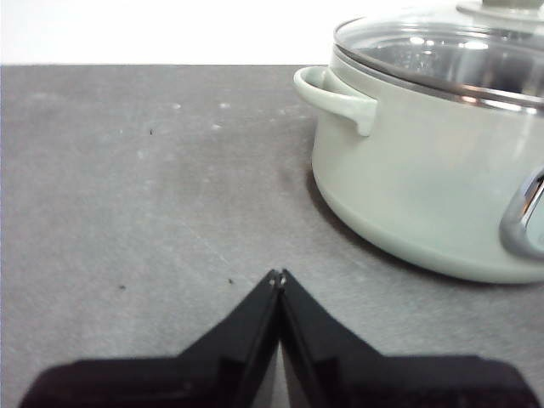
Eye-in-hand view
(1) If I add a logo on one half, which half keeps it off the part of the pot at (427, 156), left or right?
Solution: left
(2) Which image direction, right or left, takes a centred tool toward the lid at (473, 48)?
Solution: right
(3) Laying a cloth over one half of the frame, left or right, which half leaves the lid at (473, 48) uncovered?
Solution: left
